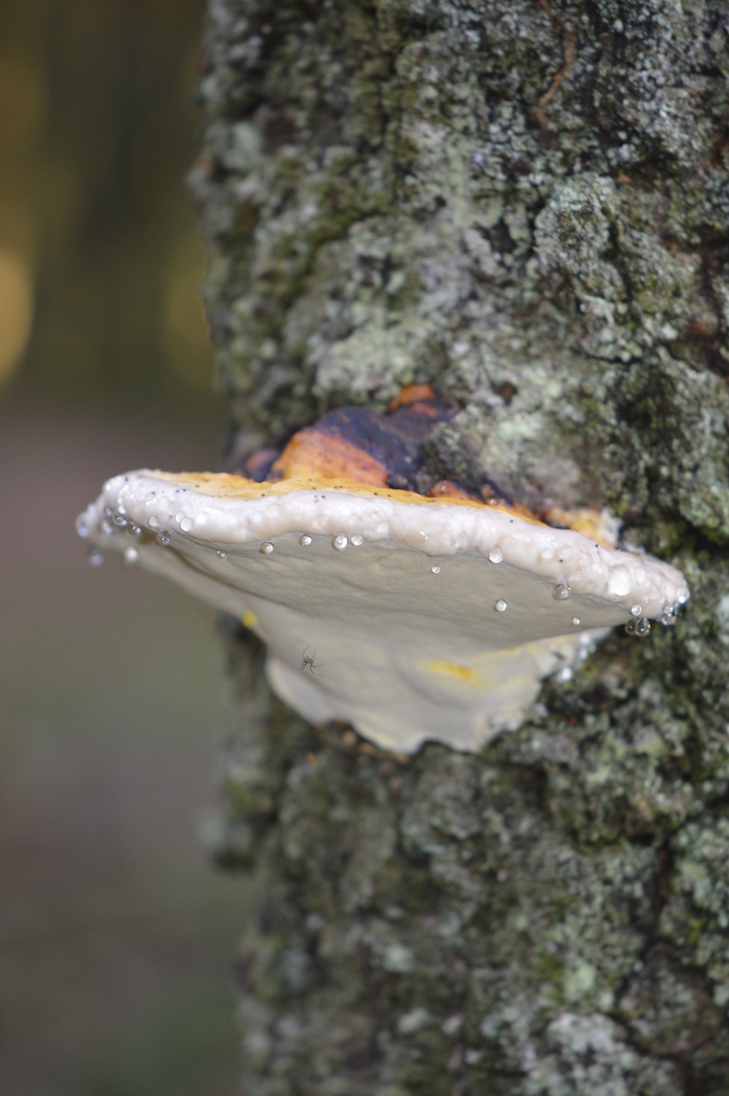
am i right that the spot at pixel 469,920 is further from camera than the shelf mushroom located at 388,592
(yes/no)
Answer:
yes
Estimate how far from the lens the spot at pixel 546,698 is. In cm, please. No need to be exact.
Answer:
28
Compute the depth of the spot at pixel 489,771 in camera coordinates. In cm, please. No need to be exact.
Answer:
29
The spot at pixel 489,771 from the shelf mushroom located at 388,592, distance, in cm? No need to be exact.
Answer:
10
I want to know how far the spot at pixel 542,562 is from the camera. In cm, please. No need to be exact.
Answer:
20
